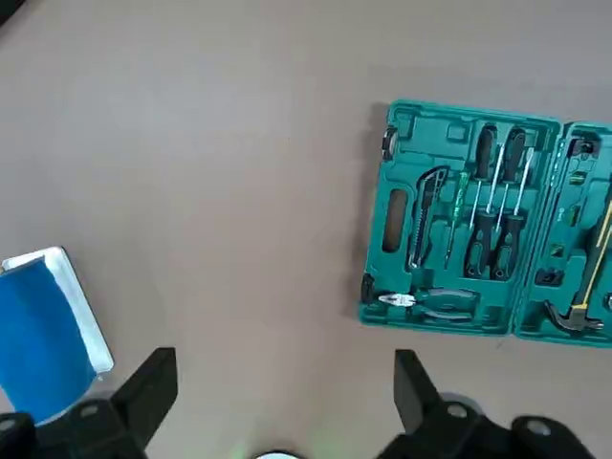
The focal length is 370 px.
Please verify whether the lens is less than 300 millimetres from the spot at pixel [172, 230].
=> no
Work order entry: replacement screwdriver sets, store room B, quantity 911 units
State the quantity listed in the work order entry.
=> The quantity listed is 911 units.
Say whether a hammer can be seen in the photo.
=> Yes, there's a hammer.
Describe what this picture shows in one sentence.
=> An open teal case of hand tools lies on a plain pale surface, with a blue and white object at the left and black gripper parts along the bottom edge.
